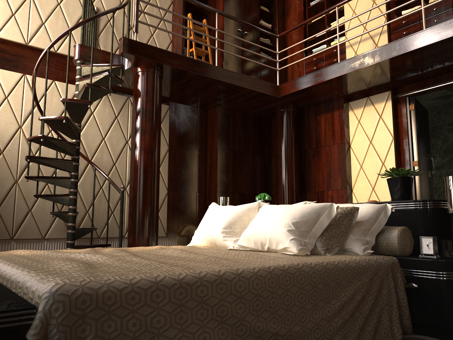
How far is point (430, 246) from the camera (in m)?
1.869
